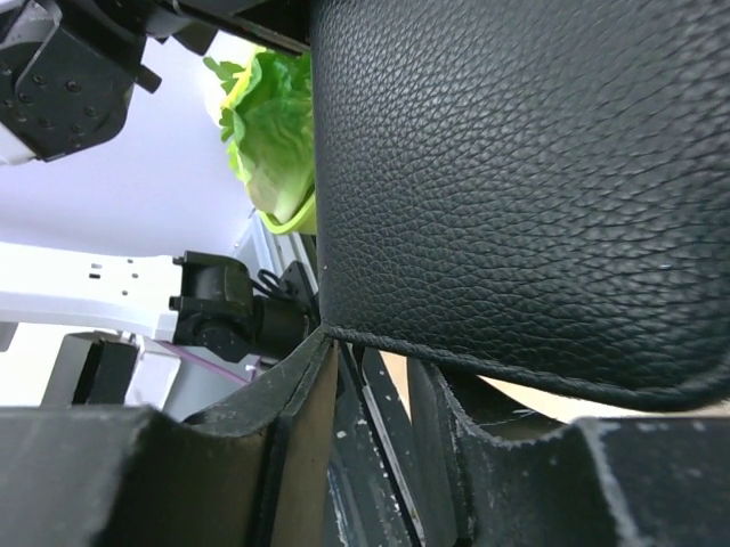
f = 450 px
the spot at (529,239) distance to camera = 7.6 centimeters
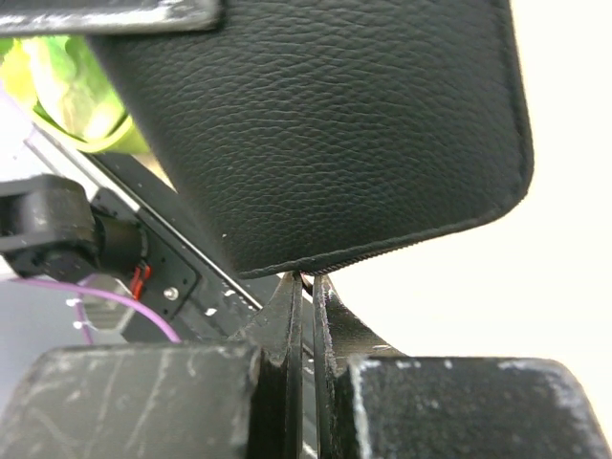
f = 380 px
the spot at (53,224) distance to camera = 31.5 centimeters
